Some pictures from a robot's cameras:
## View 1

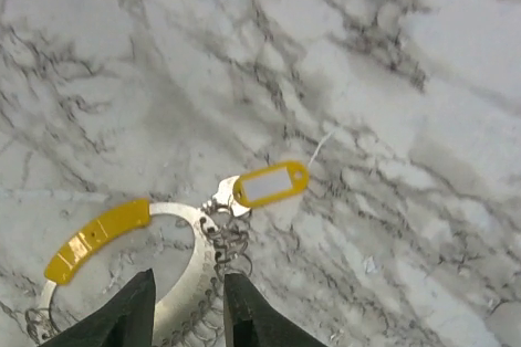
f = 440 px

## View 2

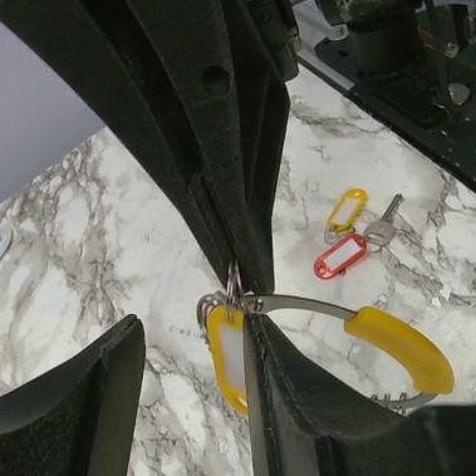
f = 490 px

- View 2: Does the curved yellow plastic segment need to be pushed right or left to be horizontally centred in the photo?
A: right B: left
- B
